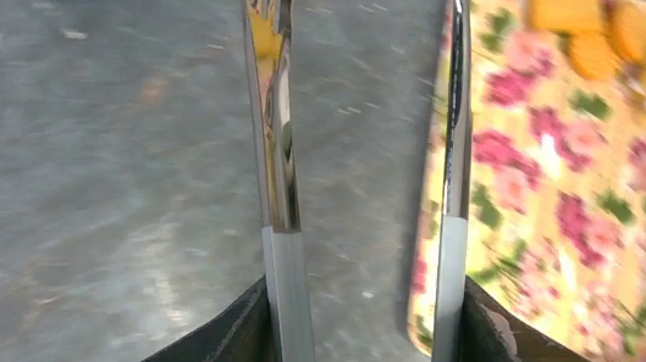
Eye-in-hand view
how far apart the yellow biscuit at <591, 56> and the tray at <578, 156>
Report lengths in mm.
I get 77 mm.

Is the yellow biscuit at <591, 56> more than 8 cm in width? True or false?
False.

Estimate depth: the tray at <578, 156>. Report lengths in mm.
Estimated at 417 mm.

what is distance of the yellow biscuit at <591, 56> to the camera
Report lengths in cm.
Looks like 40.5 cm.

